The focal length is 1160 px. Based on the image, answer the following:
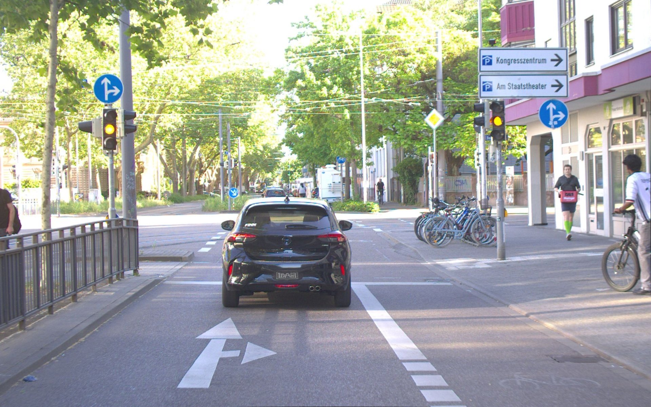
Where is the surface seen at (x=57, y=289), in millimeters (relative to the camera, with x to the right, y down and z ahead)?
(-3022, 1019, 13226)

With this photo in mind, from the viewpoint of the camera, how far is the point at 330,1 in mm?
77058

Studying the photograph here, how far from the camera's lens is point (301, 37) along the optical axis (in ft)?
226

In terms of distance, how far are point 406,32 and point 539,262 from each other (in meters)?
44.7

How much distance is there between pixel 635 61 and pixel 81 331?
18.7m

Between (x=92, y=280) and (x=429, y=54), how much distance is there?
5315 cm

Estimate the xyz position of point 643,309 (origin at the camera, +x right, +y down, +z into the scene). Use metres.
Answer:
(3.97, 1.35, 14.39)

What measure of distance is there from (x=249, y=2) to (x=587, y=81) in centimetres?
1216

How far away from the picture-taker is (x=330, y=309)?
15437mm

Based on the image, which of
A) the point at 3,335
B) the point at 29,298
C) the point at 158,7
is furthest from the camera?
the point at 158,7

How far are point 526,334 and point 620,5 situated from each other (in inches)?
693

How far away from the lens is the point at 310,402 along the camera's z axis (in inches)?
340

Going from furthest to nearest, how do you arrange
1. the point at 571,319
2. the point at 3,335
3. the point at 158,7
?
1. the point at 158,7
2. the point at 571,319
3. the point at 3,335

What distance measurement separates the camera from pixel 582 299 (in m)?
15.9

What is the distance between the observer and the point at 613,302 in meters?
15.4

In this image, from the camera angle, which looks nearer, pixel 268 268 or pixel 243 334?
pixel 243 334

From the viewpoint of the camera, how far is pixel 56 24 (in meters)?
17.3

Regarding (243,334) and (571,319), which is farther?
(571,319)

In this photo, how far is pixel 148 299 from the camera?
53.9 ft

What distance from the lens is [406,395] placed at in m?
8.88

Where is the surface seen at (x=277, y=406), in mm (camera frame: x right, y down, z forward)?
(-330, 1486, 8411)

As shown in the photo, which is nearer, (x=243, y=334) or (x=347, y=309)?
(x=243, y=334)

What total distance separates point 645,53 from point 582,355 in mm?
16914
